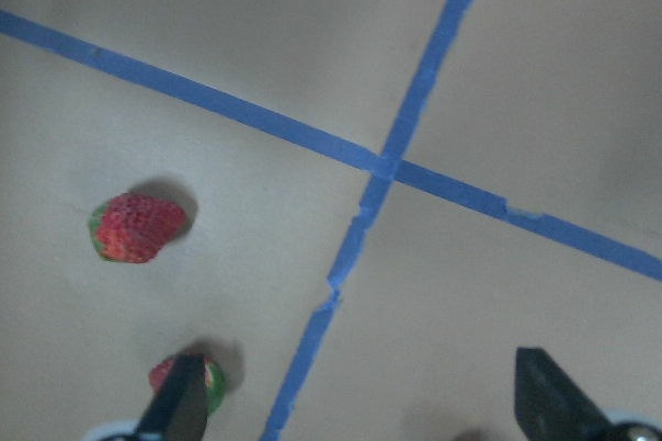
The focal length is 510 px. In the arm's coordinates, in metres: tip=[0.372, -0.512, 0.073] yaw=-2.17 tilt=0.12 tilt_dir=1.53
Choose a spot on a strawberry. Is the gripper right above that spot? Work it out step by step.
Strawberry: pixel (130, 227)
Where the gripper would land: (362, 277)
Offset right in the picture ≈ -0.095 m
Offset up in the picture ≈ 0.032 m
Picture right, in the arm's axes = (cos(yaw), sin(yaw)) = (cos(-2.17), sin(-2.17)) = (-0.564, -0.826)
Picture up, in the arm's axes = (-sin(yaw), cos(yaw)) = (0.826, -0.564)
Move = offset right * picture right + offset up * picture up = -0.095 * (-0.564, -0.826) + 0.032 * (0.826, -0.564) = (0.080, 0.060) m
Target = tip + move = (0.372, -0.512) + (0.080, 0.060) = (0.452, -0.452) m
Distance to move = sqrt(0.080^2 + 0.060^2) = 0.100 m
Lined up (within 0.02 m)? 0.100 >= 0.02, so no
